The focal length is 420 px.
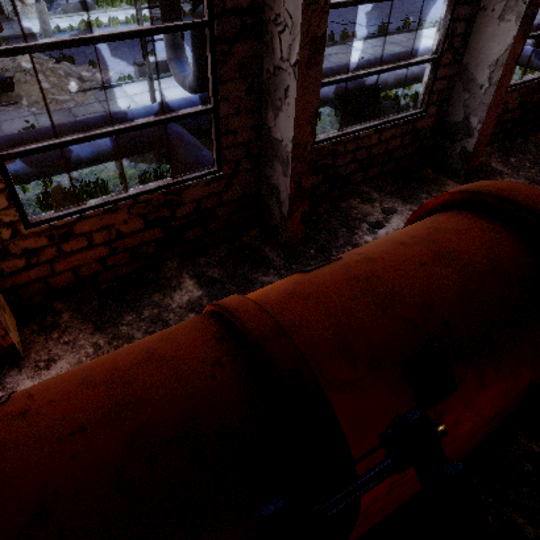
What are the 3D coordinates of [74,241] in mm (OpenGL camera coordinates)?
(-2762, 404, -5757)

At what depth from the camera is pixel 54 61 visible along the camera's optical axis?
13.9 meters

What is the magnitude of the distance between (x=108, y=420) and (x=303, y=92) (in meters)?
4.54

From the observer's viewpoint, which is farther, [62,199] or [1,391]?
[62,199]

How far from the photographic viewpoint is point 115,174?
32.3ft

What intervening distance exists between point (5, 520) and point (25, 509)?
103 millimetres

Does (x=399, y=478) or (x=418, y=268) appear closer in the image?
(x=399, y=478)

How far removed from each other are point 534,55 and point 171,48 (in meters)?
11.1

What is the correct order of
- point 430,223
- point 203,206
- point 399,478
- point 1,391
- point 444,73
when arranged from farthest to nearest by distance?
1. point 444,73
2. point 203,206
3. point 1,391
4. point 430,223
5. point 399,478

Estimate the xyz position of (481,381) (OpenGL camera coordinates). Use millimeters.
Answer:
(1708, -900, -3572)

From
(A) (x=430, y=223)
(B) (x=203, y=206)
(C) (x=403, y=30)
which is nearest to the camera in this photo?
(A) (x=430, y=223)

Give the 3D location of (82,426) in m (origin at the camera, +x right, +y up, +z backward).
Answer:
(-1.18, -0.97, -2.59)

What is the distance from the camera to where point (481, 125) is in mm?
8182

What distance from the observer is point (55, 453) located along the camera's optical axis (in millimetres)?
2463

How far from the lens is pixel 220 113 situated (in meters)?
5.85

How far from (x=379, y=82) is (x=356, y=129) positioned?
16.3 feet

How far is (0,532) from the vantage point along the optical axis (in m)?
2.20

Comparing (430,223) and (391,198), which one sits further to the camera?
(391,198)

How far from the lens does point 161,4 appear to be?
1096cm

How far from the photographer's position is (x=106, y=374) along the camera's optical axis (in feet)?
9.65

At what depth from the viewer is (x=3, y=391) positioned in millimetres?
5132

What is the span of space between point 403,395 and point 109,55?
1835 cm

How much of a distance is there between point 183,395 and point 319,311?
1230 millimetres
